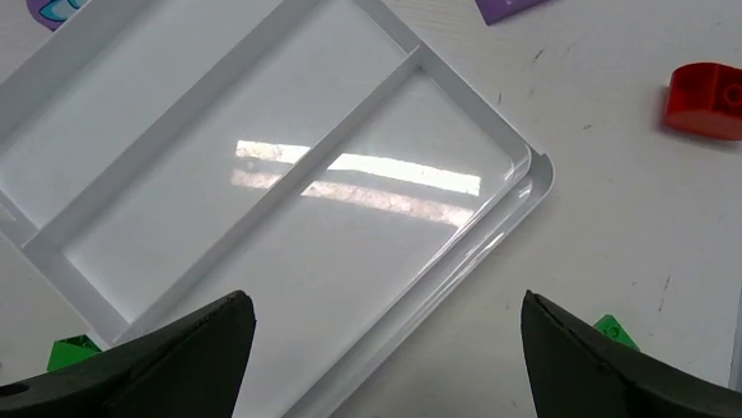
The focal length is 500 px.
Input: Given the gripper's current pointing direction, how far ahead of the fingertips is the green lego @ column 71, row 349? (in cm)
Output: 5.9
Input: How far across, left or right, is the white tray @ column 236, row 122 from the jaws? (in cm) Count right as positive.
Output: -11.0
Input: What is the forward (approach-axis) distance from the jaw tips to the white tray @ column 236, row 122? (in cm)
Output: 19.3
